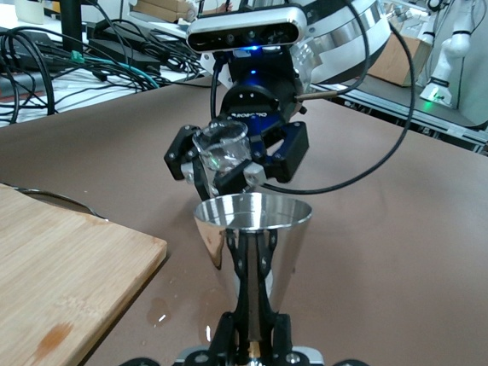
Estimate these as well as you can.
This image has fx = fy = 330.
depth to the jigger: 12.0 cm
